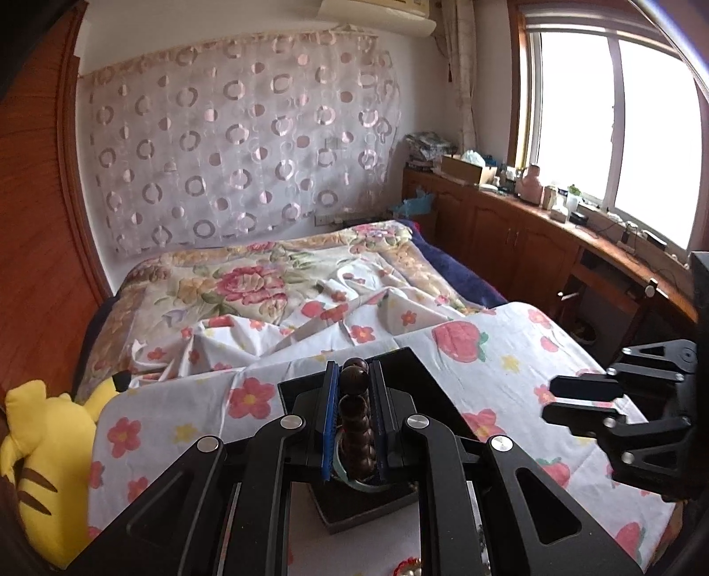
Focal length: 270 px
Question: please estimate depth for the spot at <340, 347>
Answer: About 52.8cm.

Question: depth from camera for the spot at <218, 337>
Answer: Approximately 60.0cm.

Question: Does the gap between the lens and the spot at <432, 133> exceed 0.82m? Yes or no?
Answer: Yes.

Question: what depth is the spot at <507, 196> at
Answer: It's about 139.3cm away.

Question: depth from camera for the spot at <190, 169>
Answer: Its depth is about 142.6cm.

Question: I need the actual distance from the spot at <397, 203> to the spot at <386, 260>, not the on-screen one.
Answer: My estimate is 126.3cm.

